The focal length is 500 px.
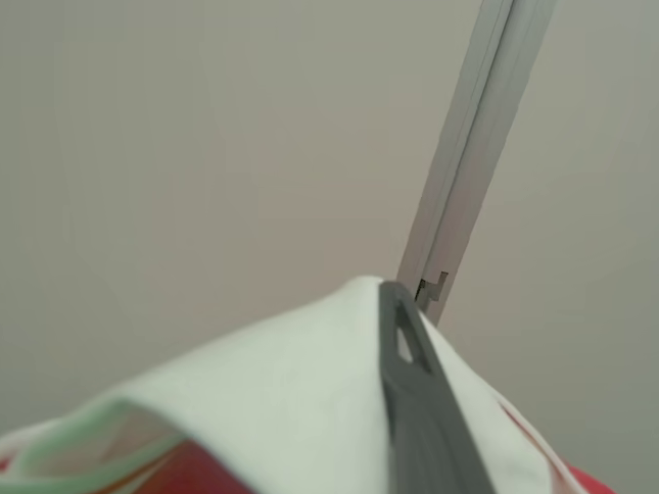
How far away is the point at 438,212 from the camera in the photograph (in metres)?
0.478

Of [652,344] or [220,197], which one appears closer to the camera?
[220,197]

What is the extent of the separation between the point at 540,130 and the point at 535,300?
0.188 m

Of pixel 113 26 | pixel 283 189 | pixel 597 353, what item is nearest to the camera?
pixel 113 26

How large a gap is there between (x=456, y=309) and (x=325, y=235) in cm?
17.0

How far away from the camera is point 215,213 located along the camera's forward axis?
44.0cm

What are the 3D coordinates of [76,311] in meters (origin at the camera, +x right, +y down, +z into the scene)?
(-0.213, 0.056, 0.448)

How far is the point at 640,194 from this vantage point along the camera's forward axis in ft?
1.682

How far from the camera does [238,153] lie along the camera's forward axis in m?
0.427

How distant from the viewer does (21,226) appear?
0.417 metres

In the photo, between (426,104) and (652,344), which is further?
(652,344)

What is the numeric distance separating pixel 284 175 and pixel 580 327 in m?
0.389

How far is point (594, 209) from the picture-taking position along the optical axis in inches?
20.03

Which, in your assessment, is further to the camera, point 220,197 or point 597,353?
point 597,353

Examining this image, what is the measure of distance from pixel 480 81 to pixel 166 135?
0.885 feet

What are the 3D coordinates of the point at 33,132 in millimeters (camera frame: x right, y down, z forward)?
(-217, -84, 396)

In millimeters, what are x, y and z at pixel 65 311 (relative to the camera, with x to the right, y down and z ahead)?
(-221, 56, 447)

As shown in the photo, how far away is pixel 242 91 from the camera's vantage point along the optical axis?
0.411 m

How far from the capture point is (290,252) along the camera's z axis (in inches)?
18.25

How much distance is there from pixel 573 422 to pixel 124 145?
0.603m

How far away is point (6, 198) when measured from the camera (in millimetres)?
409

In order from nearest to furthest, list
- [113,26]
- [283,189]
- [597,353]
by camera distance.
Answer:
[113,26], [283,189], [597,353]

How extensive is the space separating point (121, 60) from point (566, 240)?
1.462 ft
